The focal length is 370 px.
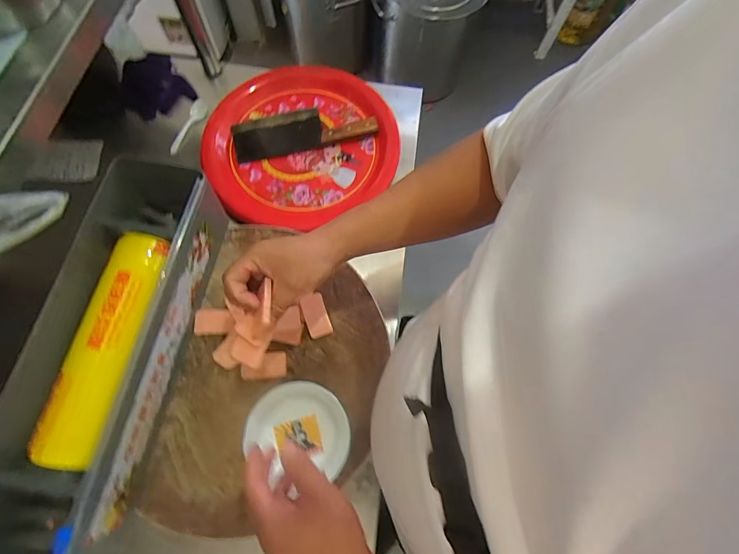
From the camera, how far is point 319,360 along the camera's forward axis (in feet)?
1.745

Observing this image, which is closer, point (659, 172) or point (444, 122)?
point (659, 172)

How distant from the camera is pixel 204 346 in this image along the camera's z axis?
0.529 meters

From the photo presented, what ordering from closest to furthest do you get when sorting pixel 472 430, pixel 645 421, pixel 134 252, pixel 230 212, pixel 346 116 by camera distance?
pixel 645 421, pixel 472 430, pixel 134 252, pixel 230 212, pixel 346 116

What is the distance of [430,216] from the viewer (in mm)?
449

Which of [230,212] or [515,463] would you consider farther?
[230,212]

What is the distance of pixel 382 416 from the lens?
40.4cm

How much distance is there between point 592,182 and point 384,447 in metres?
0.312

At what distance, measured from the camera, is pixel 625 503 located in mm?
158

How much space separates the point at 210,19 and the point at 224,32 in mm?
102

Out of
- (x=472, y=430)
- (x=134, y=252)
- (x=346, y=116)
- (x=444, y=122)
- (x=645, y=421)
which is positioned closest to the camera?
(x=645, y=421)

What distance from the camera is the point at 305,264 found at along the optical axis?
1.363 ft

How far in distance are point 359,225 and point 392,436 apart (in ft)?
0.753

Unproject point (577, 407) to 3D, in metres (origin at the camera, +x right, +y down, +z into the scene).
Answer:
(0.102, 0.064, 0.183)

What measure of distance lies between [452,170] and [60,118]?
2.414 feet

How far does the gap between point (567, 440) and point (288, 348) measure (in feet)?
1.340

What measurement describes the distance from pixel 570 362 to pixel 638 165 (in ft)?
0.335

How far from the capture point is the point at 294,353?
531 millimetres

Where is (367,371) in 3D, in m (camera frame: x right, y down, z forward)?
(-0.002, 0.134, 0.527)

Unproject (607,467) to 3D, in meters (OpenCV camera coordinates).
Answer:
(0.105, 0.084, 0.165)

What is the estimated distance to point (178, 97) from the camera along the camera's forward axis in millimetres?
764

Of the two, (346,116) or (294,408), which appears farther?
(346,116)

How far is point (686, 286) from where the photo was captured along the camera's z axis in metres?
0.151
